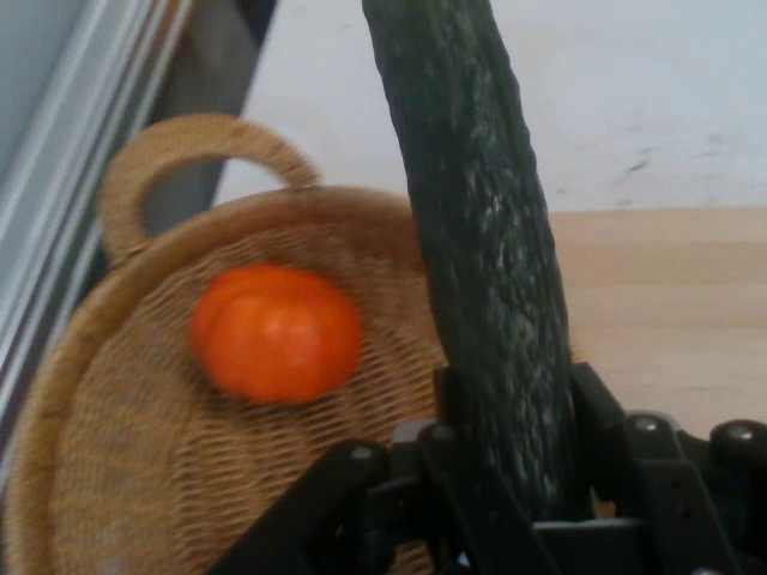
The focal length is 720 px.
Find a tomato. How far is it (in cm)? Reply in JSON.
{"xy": [277, 334], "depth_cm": 31.8}
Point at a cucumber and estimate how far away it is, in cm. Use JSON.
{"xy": [479, 240], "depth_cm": 16.2}
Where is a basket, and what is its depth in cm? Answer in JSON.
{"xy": [121, 480], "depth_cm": 35.8}
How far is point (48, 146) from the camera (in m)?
0.478
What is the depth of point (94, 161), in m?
0.473
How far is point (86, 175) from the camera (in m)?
0.471
